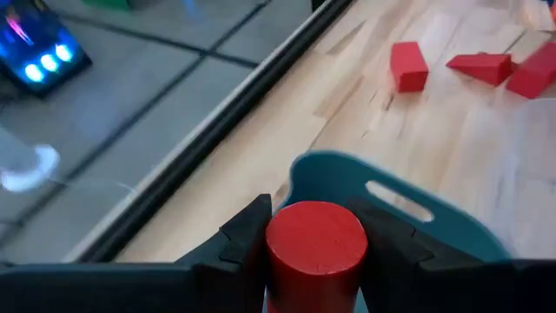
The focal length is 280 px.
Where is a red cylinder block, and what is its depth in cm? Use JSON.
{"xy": [314, 246], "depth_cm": 7.8}
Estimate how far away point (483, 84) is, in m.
0.326
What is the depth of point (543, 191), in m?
0.241
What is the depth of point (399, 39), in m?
0.403
